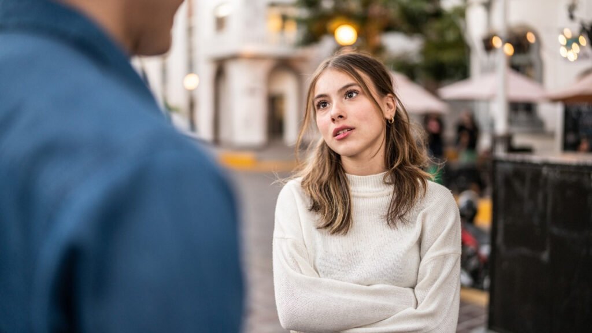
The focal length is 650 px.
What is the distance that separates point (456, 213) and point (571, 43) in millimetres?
2922

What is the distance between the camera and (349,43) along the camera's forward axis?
8086 mm

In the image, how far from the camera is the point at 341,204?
2.10 meters

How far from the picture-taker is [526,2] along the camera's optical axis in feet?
45.3

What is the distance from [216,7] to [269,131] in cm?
747

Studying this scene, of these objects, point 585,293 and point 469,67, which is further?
point 469,67

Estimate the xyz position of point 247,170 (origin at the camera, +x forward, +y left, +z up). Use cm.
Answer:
(2494, 184, -17)

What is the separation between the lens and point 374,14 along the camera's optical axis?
23.3m

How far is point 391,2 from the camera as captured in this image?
21875 mm

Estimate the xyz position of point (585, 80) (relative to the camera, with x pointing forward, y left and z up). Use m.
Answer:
(5.59, -2.48, 0.74)

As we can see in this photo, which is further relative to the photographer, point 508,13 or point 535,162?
point 508,13

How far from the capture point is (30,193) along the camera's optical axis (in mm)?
659

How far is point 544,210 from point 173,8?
4040 millimetres

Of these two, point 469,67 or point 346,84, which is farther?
point 469,67

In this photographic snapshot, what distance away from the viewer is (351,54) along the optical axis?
223 centimetres

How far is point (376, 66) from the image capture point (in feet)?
7.32

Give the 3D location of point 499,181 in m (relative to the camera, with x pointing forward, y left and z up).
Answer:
(4.86, -1.51, -0.11)

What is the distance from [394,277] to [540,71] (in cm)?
1404

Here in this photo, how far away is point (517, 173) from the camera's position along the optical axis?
470cm

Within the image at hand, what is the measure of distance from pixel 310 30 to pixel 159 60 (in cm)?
1861

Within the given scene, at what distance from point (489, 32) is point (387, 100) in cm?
988

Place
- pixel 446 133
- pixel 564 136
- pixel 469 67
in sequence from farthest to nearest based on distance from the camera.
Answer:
1. pixel 446 133
2. pixel 469 67
3. pixel 564 136

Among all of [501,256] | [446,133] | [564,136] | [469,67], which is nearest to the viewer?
[501,256]
